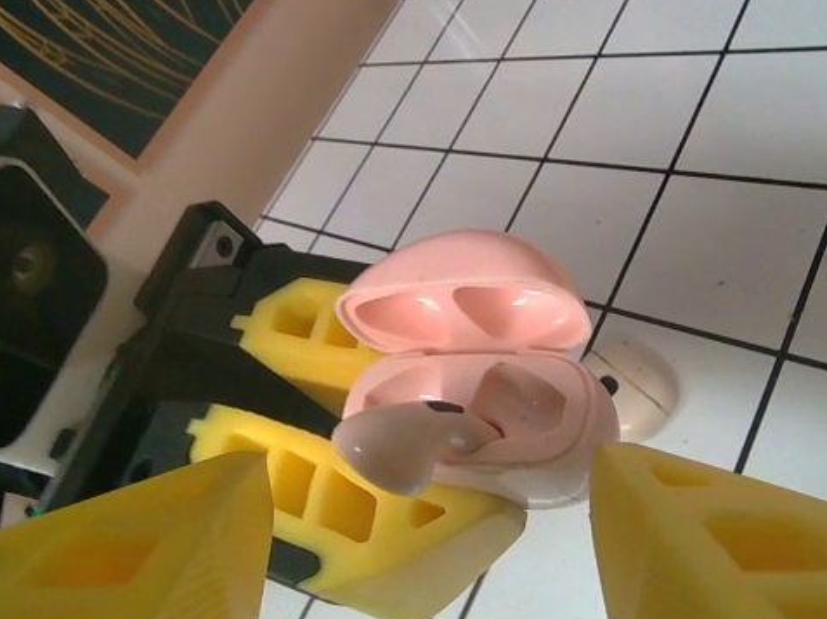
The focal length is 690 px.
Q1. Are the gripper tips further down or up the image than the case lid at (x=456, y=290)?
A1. down

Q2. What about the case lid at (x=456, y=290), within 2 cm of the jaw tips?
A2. no

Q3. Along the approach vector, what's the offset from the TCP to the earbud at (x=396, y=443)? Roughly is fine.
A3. approximately 1 cm

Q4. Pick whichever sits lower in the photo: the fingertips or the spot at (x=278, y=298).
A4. the fingertips

